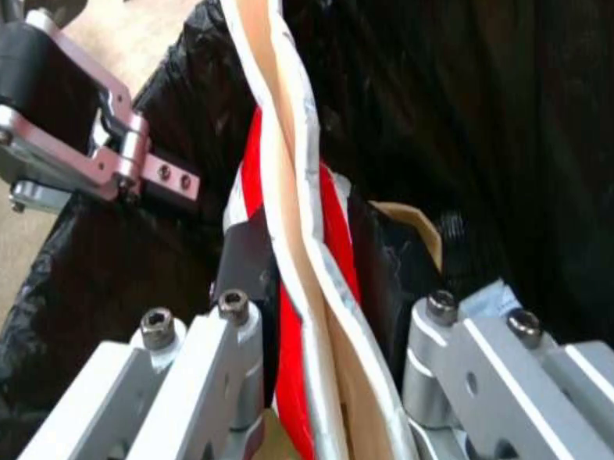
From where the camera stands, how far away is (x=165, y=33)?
4.852 feet

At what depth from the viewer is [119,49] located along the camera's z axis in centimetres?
144.7

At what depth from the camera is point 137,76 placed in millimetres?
1268

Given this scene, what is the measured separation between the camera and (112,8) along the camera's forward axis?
5.890 ft

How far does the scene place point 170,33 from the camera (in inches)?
57.85

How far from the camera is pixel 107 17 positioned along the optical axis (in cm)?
172.2
